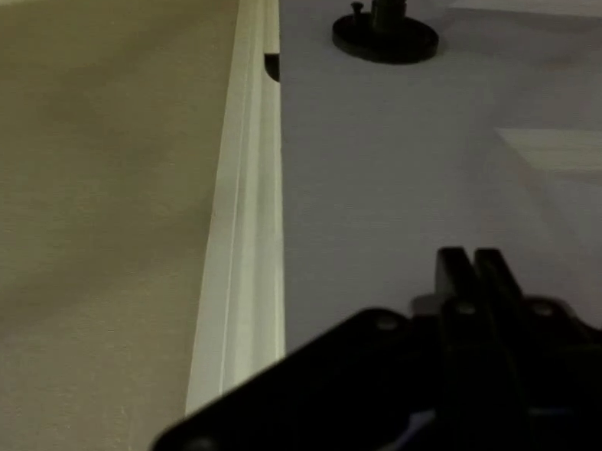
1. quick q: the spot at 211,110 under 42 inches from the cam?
yes
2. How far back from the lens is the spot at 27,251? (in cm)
Somewhere near 48.9 centimetres.
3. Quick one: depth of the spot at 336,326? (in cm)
I'd say 11.9 centimetres.
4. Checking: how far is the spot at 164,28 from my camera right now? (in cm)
The depth is 80.8 centimetres.
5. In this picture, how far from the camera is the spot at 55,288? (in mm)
The camera is 452 millimetres from the spot at 55,288.
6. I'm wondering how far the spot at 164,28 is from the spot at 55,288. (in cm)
Just about 47.7 centimetres.
